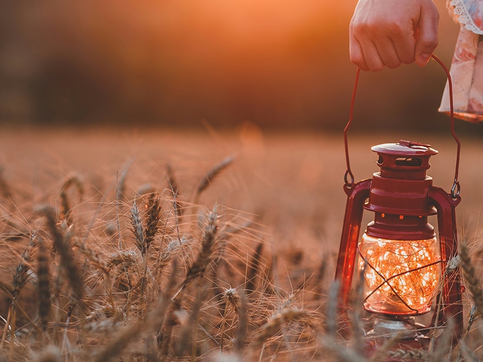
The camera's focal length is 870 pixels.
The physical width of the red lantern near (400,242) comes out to 12.5 centimetres.
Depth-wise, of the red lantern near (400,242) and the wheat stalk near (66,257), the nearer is the wheat stalk.
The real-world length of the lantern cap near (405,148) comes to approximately 6.8 centimetres.
